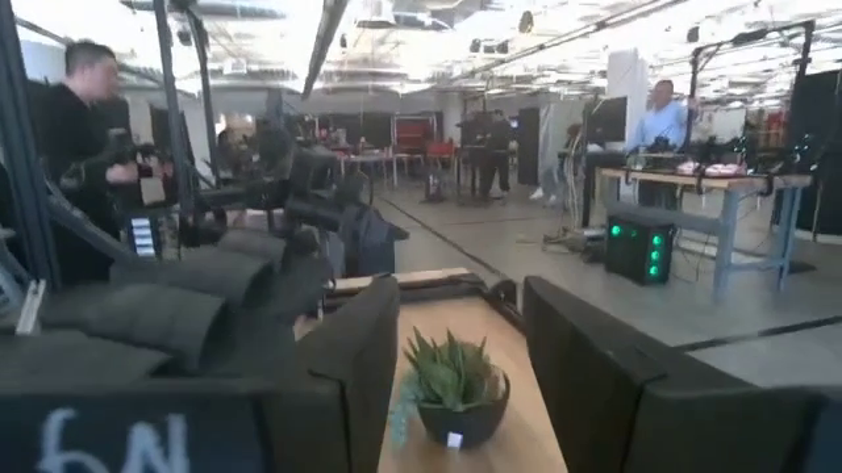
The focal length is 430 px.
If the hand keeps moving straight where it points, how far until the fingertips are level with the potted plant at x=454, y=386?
Approx. 9.0 inches.
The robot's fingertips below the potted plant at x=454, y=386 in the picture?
No.
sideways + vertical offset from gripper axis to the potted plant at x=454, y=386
Right by 0.9 inches, then down by 8.6 inches.
